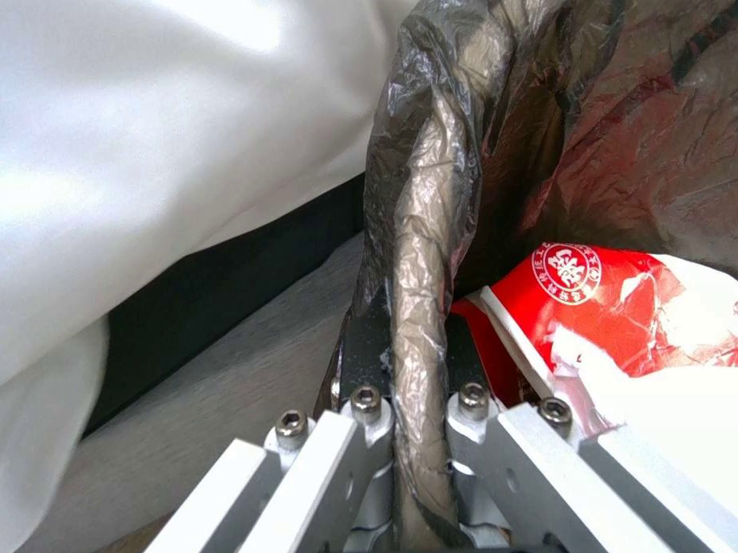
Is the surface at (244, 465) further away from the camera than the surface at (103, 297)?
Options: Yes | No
No
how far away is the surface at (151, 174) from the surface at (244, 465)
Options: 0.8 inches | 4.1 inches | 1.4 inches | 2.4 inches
4.1 inches
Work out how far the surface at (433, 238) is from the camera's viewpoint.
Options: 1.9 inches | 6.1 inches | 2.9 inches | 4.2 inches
4.2 inches
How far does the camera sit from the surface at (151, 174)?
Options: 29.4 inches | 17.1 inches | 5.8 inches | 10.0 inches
5.8 inches
